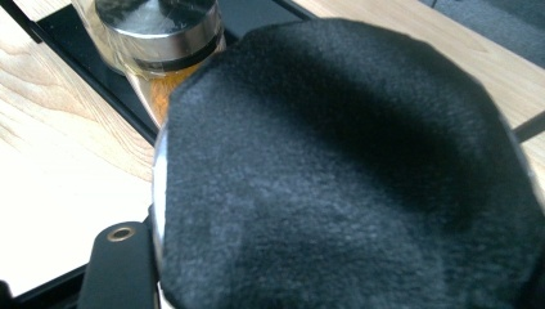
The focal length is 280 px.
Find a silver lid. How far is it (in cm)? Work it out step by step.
Location: (163, 30)
Opposite edges: (109, 34), (220, 34)
Size in the image = 220 − 109 = 111 px
True size ≈ 4.5 cm
Distance = focal length × true size ÷ size in the image = 280 × 4.5 ÷ 111 = 11.4 cm
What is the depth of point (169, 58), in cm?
12.0
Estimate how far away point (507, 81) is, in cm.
27.5
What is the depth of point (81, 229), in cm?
19.9
